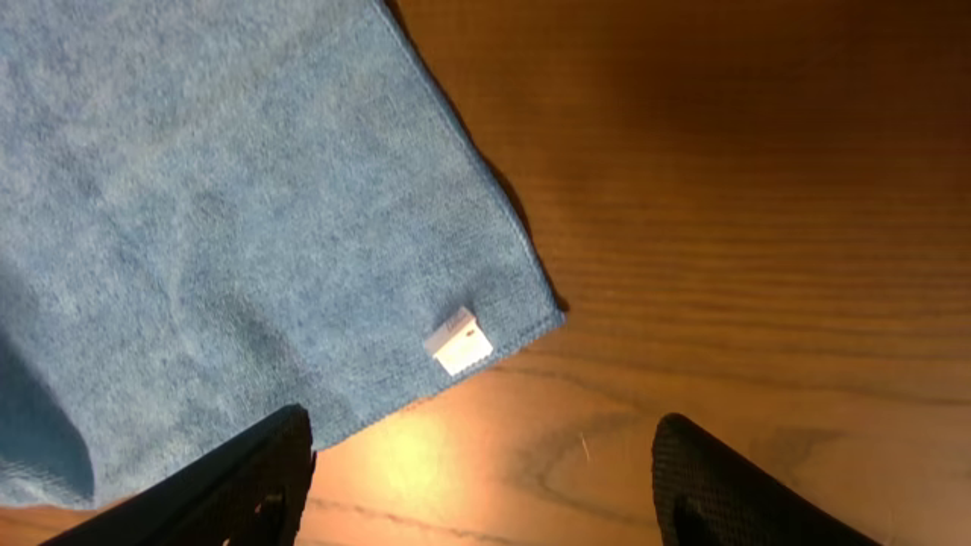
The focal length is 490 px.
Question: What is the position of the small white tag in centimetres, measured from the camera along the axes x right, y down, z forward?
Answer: -0.8, 3.1, 20.2

